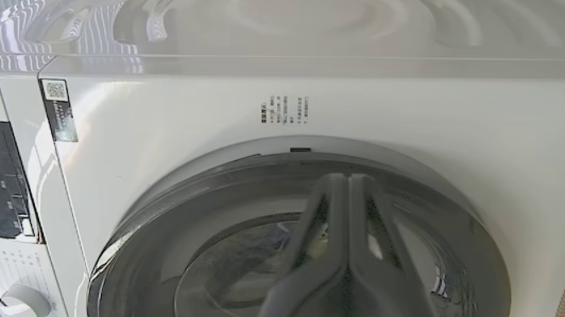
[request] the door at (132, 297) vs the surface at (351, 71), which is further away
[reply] the door at (132, 297)
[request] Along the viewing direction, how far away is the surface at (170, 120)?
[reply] 48.4 cm
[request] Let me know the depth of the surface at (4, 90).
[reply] 48.1 cm
